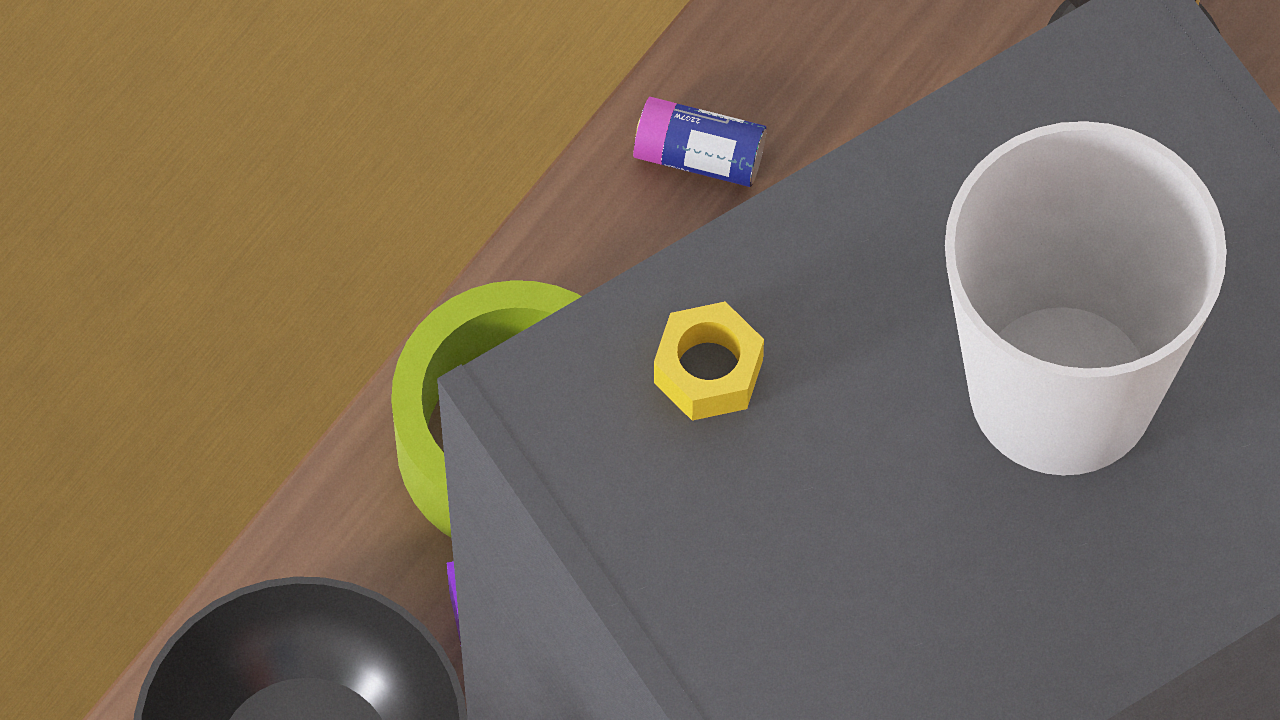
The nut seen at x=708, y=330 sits 1.90 m from the camera.
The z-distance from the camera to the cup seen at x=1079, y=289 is 1.90 m.
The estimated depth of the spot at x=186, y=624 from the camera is 2.26 m.
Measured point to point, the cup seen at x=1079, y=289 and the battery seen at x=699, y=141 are 0.48 m apart.
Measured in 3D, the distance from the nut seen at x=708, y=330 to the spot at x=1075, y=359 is 0.12 m.
